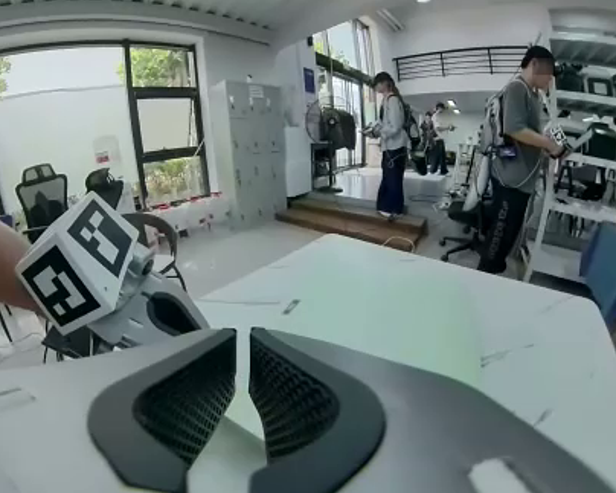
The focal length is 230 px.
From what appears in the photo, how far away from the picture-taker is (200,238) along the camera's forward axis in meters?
2.526

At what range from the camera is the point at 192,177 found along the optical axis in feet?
9.219

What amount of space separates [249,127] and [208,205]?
1115 mm

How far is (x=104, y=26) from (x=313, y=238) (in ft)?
11.015

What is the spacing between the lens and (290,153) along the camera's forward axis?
3.219 m

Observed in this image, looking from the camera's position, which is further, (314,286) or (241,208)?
(241,208)

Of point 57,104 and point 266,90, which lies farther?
point 266,90

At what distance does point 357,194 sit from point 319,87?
241.0 centimetres

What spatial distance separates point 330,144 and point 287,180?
4.181 feet

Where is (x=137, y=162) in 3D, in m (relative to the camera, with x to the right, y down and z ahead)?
(-1.971, -0.983, 2.099)

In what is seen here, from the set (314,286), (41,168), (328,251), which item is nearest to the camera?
(314,286)

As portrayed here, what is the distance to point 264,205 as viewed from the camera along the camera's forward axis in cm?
303.1

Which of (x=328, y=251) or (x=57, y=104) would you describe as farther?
(x=57, y=104)

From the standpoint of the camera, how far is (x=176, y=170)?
2572 mm

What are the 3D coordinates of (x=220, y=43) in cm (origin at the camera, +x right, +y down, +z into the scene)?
(-99.8, -270.0, 221.0)

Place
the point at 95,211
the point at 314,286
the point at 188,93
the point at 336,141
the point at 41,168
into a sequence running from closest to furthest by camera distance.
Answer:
the point at 95,211 < the point at 314,286 < the point at 41,168 < the point at 188,93 < the point at 336,141

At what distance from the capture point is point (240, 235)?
2.653 meters

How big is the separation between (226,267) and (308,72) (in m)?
3.807

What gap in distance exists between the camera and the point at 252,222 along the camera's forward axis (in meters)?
2.930

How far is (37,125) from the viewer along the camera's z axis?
3.660 feet

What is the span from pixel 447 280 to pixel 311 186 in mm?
3443

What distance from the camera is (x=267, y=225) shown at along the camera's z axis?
9.861 ft

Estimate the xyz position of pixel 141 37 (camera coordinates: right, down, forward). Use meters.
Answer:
(-1.805, -2.489, 1.562)
